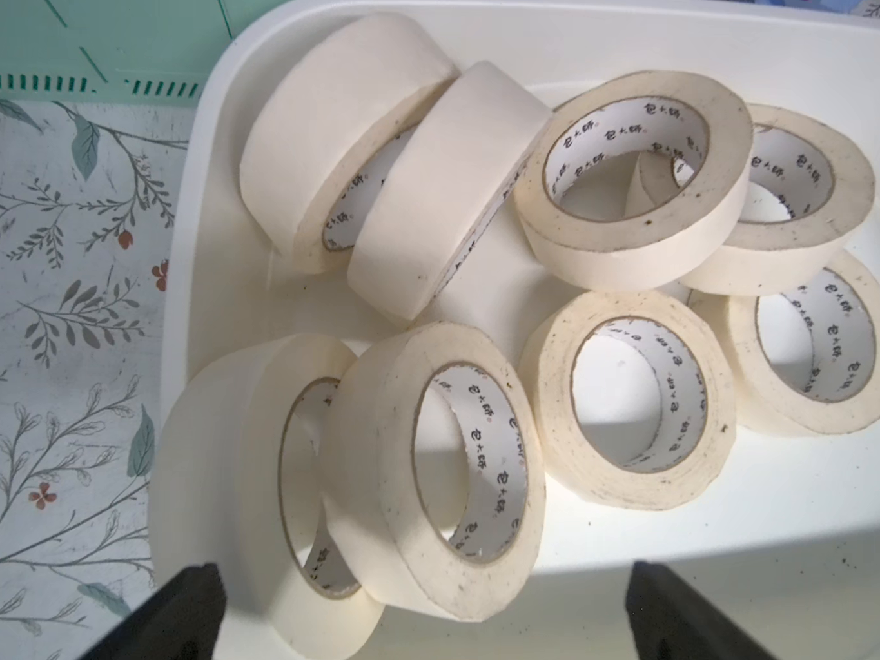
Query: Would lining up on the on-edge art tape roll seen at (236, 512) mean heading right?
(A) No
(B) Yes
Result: A
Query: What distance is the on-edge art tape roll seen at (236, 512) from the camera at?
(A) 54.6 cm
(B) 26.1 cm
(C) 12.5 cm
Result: C
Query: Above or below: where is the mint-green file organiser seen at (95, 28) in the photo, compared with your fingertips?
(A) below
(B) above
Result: B
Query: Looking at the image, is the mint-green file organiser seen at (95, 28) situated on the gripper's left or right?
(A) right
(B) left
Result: B
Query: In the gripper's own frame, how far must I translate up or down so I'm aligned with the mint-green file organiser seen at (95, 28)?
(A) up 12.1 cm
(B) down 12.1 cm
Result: A
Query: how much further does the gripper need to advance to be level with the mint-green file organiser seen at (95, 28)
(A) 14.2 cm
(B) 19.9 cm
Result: B
